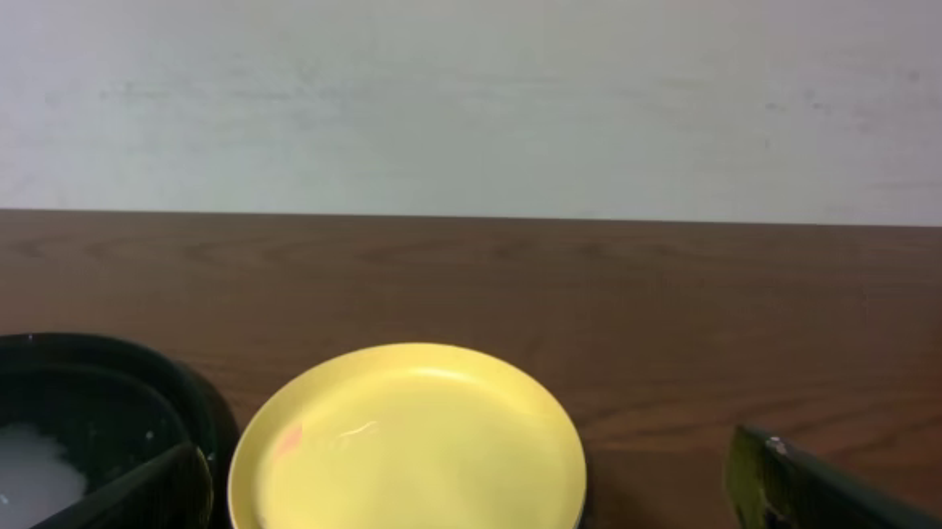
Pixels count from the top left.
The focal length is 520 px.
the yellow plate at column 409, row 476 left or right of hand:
Left
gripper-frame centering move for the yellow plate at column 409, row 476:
Left: 3 centimetres and down: 15 centimetres
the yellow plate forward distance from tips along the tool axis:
15 centimetres
